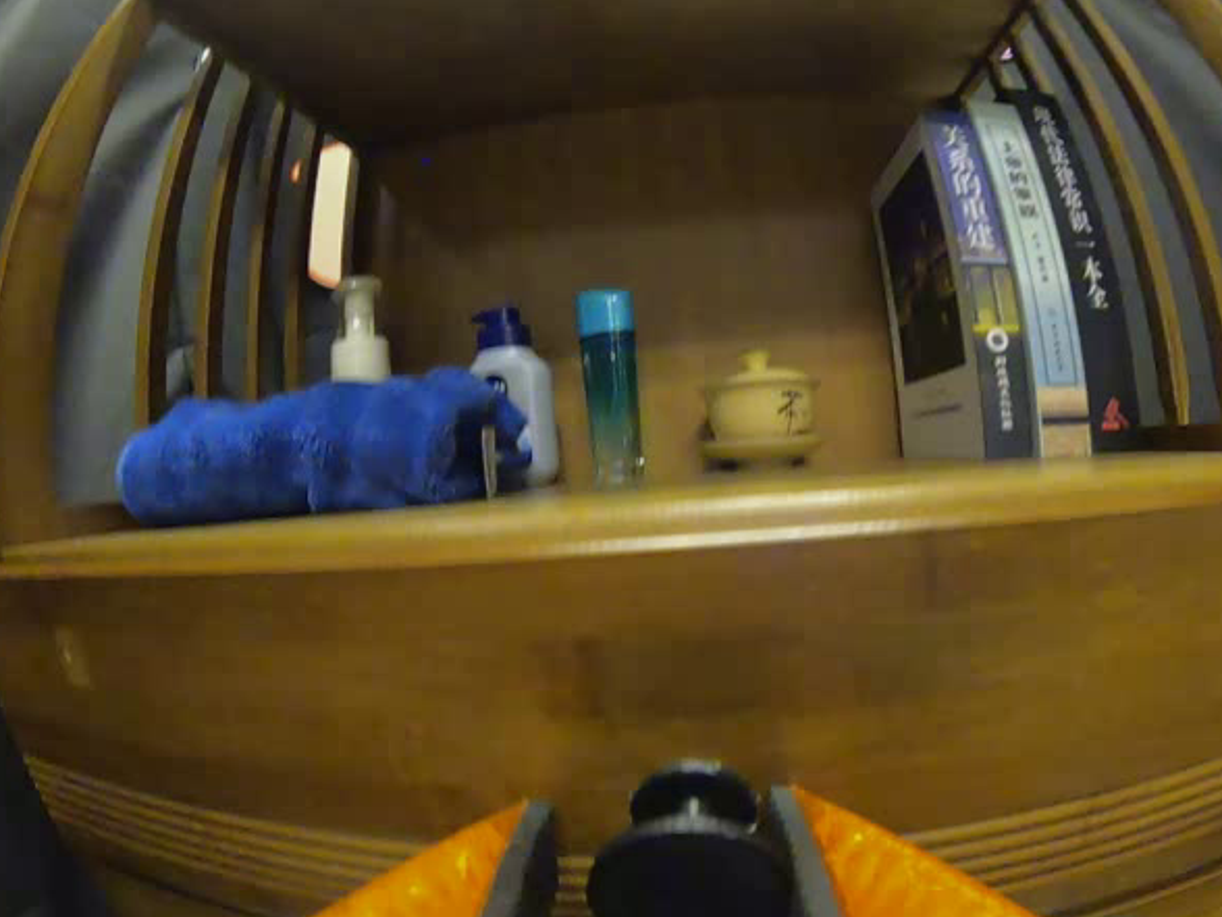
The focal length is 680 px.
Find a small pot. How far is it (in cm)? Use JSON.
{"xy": [763, 400], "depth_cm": 43.3}
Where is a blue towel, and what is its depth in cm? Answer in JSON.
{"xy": [337, 448], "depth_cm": 24.6}
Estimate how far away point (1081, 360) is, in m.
0.32
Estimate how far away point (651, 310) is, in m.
0.52
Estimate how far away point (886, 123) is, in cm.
47.0
